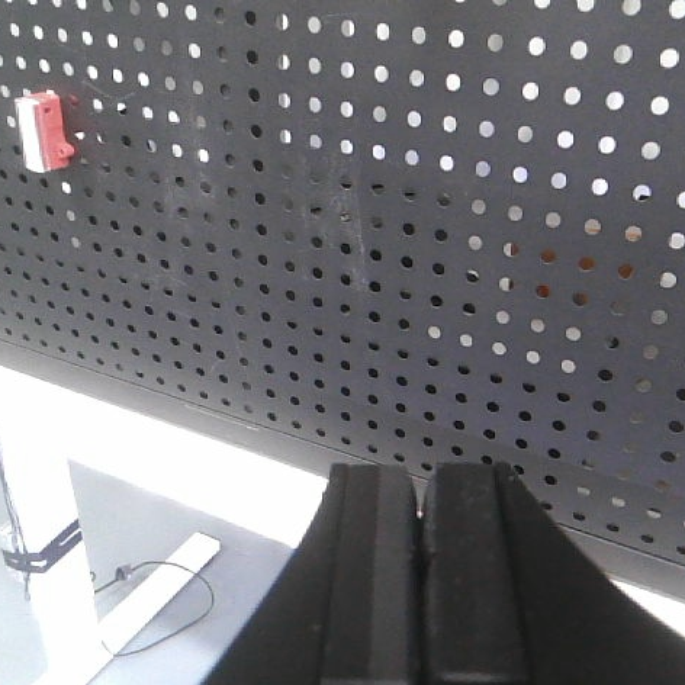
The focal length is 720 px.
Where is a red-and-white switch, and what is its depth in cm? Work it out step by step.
Position in the image: (44, 129)
Edge pixels: (36, 93), (52, 170)
Size in the image = sqrt((52 - 36)**2 + (170 - 93)**2) = 79 px
True size ~ 3.8 cm
Depth = focal length * true size / size in the image = 720 * 3.8 / 79 = 34.6 cm
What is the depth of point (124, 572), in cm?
139.5
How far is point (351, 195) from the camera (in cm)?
32.4
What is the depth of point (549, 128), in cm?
27.7
